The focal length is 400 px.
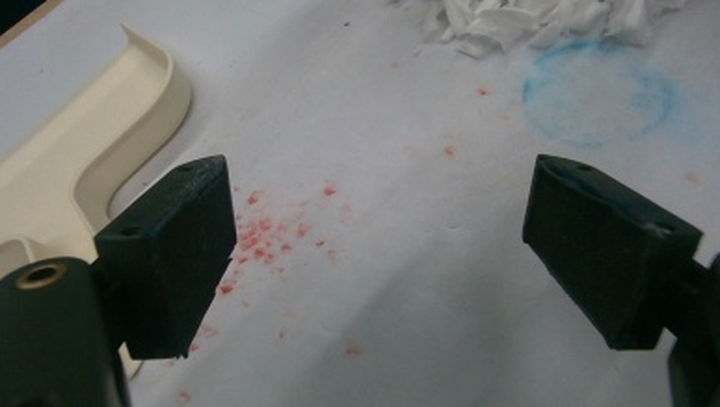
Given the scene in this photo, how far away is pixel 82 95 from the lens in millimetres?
230

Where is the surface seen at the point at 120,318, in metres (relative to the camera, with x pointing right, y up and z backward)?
(-0.043, -0.021, -0.071)

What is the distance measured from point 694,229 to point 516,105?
0.291 feet

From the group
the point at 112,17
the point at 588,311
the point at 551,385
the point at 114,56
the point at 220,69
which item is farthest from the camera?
the point at 112,17

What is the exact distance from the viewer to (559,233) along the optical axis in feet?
0.269

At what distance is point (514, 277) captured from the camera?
114 millimetres

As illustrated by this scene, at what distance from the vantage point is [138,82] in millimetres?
220

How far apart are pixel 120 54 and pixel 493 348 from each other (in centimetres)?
25.3

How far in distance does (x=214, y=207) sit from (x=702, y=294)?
92 millimetres

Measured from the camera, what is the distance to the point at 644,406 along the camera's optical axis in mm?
92

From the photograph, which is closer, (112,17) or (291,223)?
(291,223)

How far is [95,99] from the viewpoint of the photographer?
22.7 cm

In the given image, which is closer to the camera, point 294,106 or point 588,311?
point 588,311

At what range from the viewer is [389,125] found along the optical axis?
0.512 ft

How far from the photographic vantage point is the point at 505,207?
126mm

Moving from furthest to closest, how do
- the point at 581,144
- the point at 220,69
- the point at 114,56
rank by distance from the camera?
the point at 114,56 → the point at 220,69 → the point at 581,144

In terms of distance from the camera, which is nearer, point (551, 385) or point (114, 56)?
point (551, 385)

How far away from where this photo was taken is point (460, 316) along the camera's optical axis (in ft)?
0.372

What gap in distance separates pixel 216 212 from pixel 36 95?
0.251 m

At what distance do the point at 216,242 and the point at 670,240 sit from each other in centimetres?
8.8

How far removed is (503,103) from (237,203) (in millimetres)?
107

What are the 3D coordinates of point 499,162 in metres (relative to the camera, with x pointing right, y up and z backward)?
(0.046, 0.014, -0.134)

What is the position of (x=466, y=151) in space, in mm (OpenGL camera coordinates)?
(37, 18, -140)
